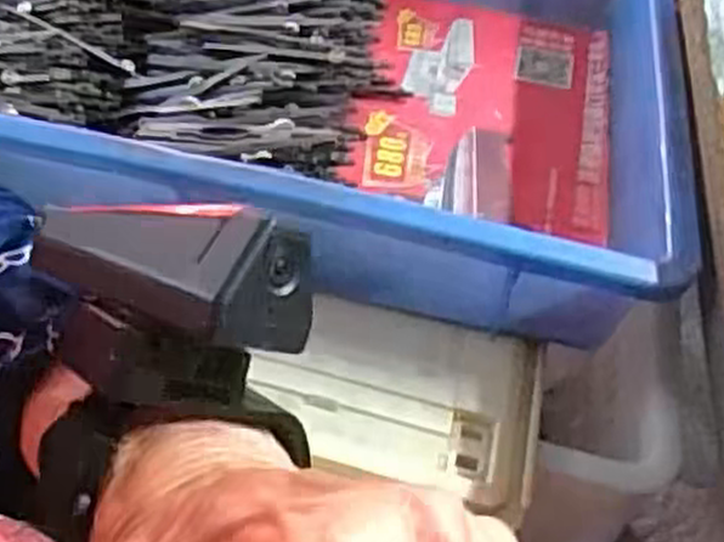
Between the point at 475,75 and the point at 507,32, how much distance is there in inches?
2.12

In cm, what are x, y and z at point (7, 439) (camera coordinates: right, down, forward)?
(-9.4, 4.4, 23.8)

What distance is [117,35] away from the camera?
1.614 feet

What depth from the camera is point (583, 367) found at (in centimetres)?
58.2

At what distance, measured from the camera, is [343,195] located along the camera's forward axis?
378mm

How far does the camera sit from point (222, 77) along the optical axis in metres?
0.46

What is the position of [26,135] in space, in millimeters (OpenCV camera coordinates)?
(-146, -59, 379)

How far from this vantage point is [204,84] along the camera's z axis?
46.2 cm

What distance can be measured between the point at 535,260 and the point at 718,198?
3.08 inches

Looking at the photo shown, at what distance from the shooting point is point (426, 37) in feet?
1.88

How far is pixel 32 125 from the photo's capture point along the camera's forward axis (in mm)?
379

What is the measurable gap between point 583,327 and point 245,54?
0.22 metres

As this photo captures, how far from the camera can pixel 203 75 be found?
46.1 cm

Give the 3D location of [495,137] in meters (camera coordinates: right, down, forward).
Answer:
(0.075, -0.078, 0.520)

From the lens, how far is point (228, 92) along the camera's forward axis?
0.46 meters
